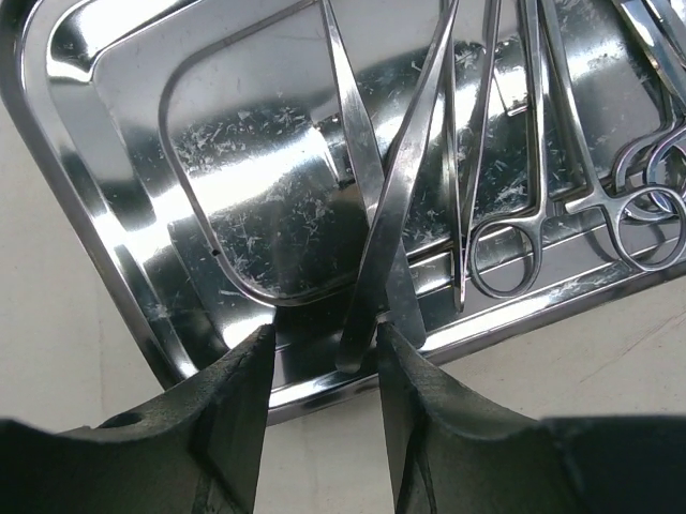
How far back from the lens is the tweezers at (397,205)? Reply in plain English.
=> Looks like 143 mm.
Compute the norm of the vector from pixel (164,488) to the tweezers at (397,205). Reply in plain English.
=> 109 mm
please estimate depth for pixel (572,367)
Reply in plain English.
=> Somewhere near 155 mm.
